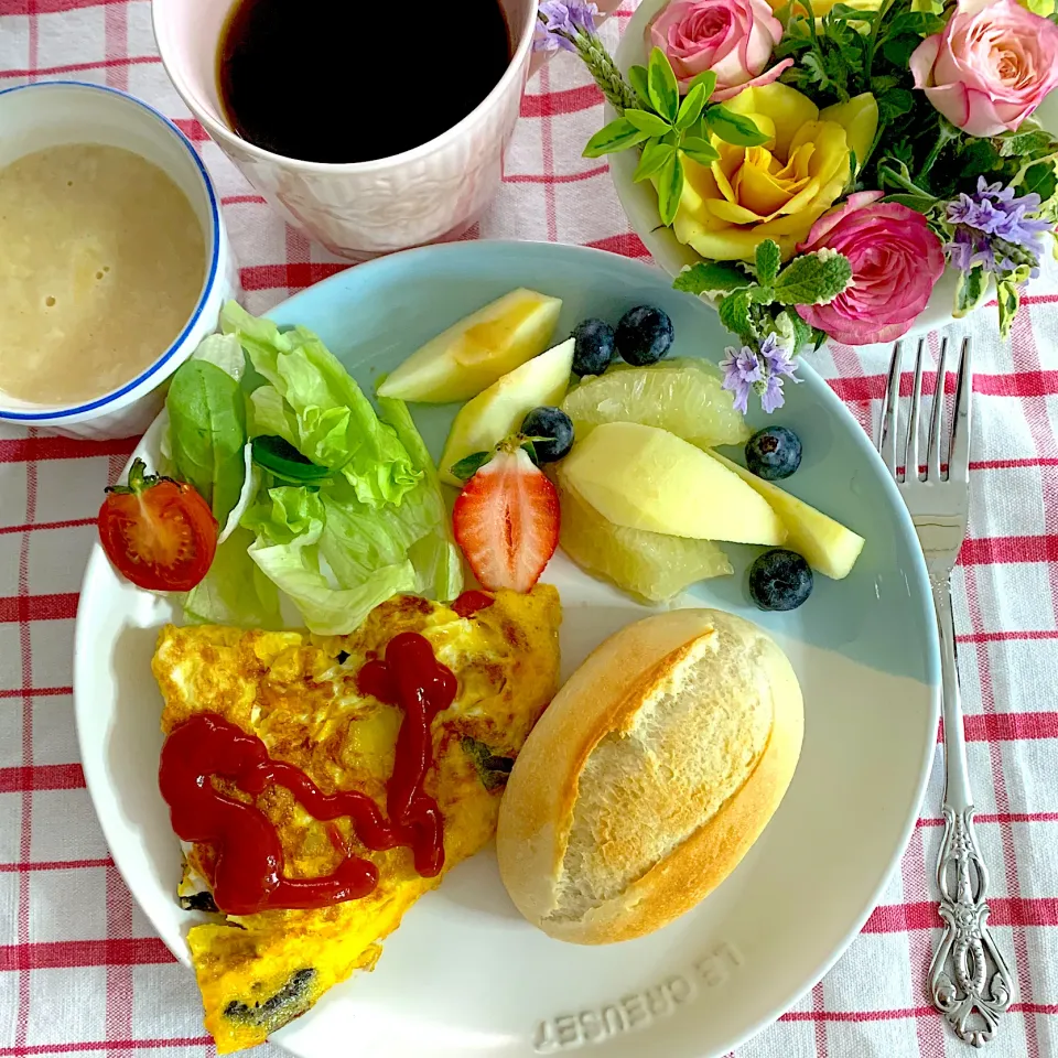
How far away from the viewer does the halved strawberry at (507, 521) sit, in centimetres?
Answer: 39.5
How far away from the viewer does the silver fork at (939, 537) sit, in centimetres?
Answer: 42.1
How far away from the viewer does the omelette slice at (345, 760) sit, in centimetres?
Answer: 39.0
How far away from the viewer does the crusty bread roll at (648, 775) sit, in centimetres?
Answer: 37.3
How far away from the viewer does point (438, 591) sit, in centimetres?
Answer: 40.6
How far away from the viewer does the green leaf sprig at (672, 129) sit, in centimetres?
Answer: 33.4
